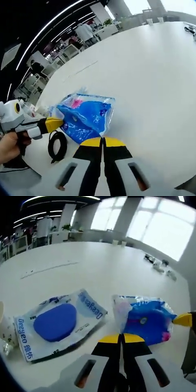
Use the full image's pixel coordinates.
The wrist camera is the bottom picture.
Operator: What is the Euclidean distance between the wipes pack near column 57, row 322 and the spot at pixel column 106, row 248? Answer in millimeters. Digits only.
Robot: 799
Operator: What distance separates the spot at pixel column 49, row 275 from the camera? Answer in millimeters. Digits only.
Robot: 295
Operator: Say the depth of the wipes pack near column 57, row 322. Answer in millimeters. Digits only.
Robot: 160
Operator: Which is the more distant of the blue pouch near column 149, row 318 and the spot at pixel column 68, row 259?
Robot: spot at pixel column 68, row 259
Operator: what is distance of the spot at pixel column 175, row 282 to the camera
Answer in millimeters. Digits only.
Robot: 523
